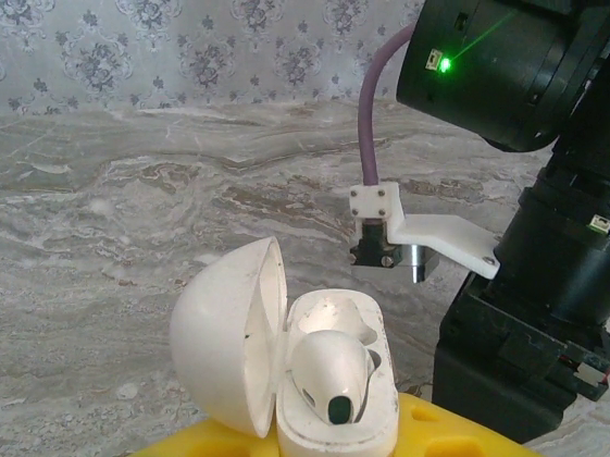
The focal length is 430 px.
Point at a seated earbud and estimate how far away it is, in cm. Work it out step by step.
Pixel: (330, 377)
Endpoints: (316, 411), (342, 332)
Apparent span = √((342 − 316)² + (411 − 332)²) = 83 px
True span ≈ 1.4 cm
Depth = focal length × true span / apparent span = 430 × 1.4 / 83 = 7.3 cm
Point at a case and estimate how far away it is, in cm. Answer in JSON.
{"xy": [340, 446], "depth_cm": 6.4}
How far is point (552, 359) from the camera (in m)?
0.168
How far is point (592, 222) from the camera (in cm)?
16.1
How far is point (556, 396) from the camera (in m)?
0.177
